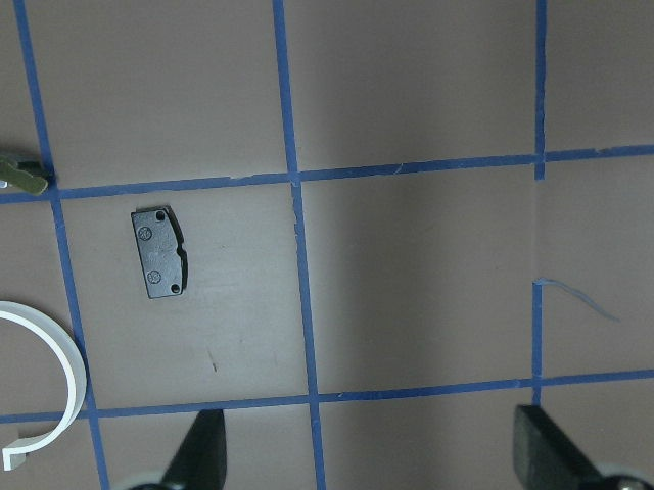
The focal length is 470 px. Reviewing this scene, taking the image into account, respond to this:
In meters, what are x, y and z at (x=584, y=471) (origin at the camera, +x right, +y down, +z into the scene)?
(0.059, 0.052, 0.110)

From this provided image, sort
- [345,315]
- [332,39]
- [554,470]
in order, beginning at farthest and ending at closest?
[345,315] > [332,39] > [554,470]

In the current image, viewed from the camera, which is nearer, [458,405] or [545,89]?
[545,89]

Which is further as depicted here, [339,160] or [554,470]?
[339,160]

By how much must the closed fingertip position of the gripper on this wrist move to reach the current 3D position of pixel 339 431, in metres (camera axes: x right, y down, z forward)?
(-0.001, 0.145, 0.359)

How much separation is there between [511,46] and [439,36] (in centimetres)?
6.9

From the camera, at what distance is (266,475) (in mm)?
528

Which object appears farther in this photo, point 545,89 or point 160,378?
point 160,378

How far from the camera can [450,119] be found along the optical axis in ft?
1.50

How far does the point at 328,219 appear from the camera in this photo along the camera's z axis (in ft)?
1.56

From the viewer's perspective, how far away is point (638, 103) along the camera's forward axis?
1.497ft

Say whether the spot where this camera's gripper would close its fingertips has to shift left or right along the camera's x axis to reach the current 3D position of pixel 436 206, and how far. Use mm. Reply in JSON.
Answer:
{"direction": "right", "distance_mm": 95}

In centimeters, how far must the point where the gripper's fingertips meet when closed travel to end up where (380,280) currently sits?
33.1

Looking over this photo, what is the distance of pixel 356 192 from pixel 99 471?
1.374 ft

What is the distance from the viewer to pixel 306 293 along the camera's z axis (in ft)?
1.61

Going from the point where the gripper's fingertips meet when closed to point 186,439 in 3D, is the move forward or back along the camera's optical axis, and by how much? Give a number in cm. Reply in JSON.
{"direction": "back", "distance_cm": 3.4}

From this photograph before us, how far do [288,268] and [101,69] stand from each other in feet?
0.85

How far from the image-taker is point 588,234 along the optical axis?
0.48 m

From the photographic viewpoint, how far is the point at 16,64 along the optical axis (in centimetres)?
44.6

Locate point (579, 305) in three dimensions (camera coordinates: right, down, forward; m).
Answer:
(0.261, 0.061, 0.494)

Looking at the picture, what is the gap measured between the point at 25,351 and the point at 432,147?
0.47 metres

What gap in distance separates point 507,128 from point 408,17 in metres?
0.14

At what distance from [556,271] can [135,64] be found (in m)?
0.46

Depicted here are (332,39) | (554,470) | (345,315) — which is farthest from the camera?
(345,315)

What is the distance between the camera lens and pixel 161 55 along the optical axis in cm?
44.5

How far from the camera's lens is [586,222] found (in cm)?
47.7

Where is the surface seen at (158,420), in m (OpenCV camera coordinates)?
(-0.186, 0.189, 0.515)
